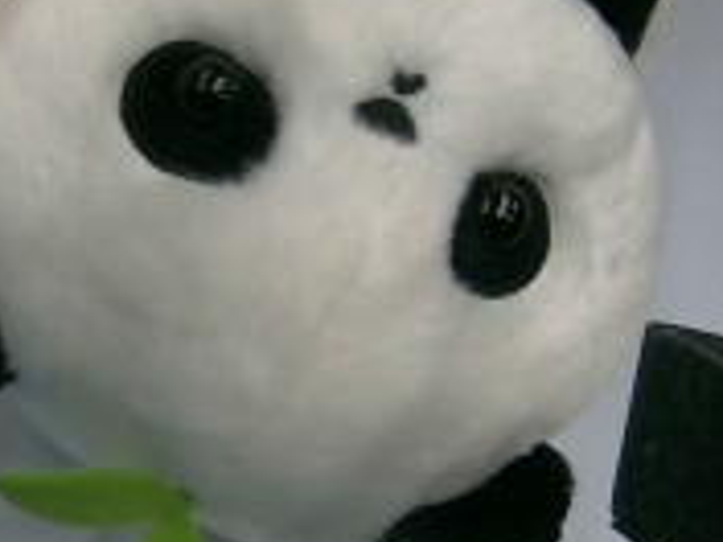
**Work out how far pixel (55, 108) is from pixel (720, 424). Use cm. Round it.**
10 centimeters

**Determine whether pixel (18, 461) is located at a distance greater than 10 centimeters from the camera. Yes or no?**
Yes

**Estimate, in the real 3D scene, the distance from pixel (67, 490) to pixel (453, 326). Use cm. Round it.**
7 centimeters

